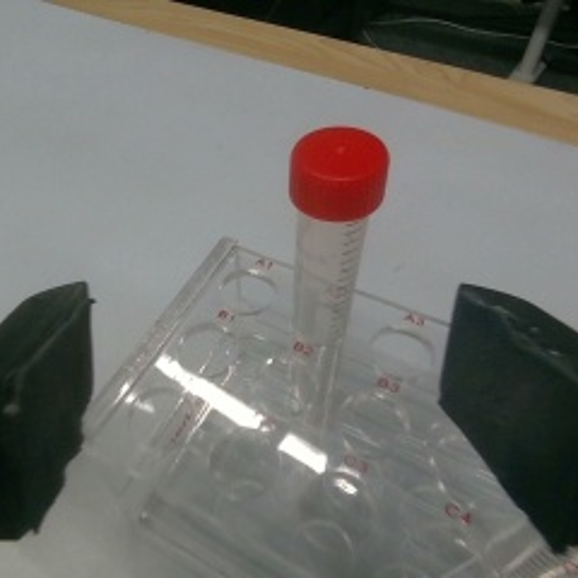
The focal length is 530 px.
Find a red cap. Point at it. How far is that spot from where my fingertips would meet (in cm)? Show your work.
Where the fingertips would meet: at (257, 319), depth: about 11.2 cm
Red cap: at (338, 155), depth: about 11.0 cm
Forward = object depth - fingertip depth = 11.0 - 11.2 = -0.2 cm
Right of the fingertips: about 1.7 cm
Down from the fingertips: about -3.4 cm
Total distance = sqrt(forward^2 + right^2 + down^2) = sqrt((-0.2)^2 + 1.7^2 + (-3.4)^2) = 3.8 cm
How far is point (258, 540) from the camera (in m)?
0.12
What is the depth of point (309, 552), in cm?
11.4
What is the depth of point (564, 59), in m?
1.53
